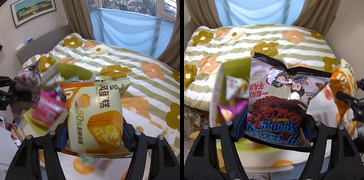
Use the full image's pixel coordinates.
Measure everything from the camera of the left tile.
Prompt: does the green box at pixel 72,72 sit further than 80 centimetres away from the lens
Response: no

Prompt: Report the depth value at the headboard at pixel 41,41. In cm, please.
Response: 101.1

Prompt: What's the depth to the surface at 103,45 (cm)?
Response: 105.5

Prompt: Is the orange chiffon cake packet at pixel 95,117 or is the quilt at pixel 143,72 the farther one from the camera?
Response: quilt

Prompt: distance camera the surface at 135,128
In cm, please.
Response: 28.3

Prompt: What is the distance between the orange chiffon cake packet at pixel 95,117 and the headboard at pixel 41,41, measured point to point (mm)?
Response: 1434

